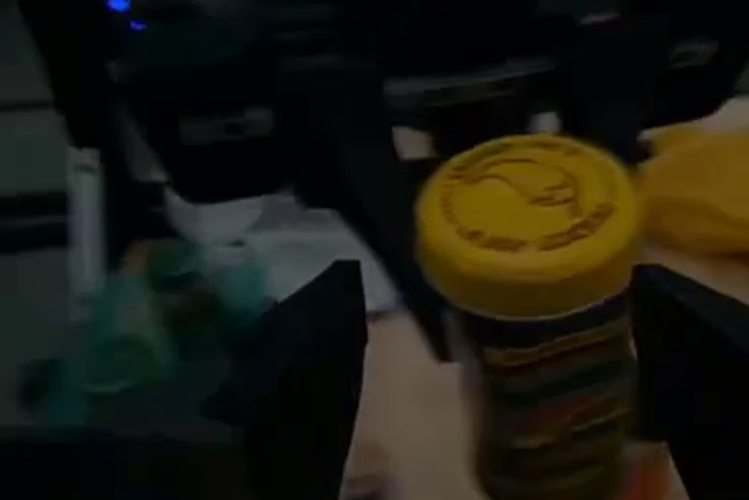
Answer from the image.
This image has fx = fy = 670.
Does the yellow lid near [529, 225] have a width larger than 10 centimeters?

Nope.

